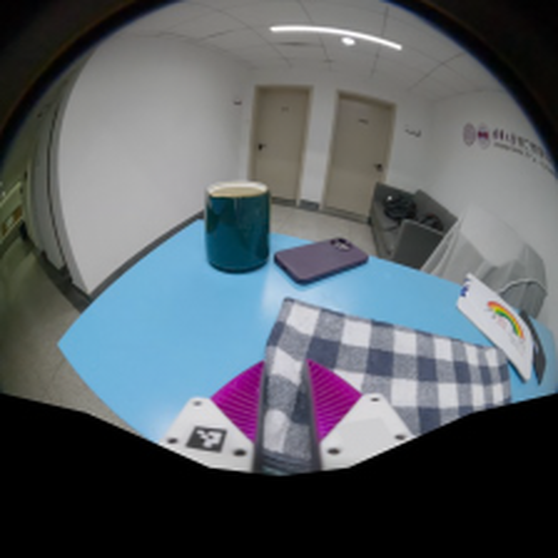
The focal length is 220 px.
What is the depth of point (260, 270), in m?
0.332
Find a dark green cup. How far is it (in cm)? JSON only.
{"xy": [237, 212], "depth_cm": 27.3}
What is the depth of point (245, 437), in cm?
7.1
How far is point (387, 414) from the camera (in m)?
0.077
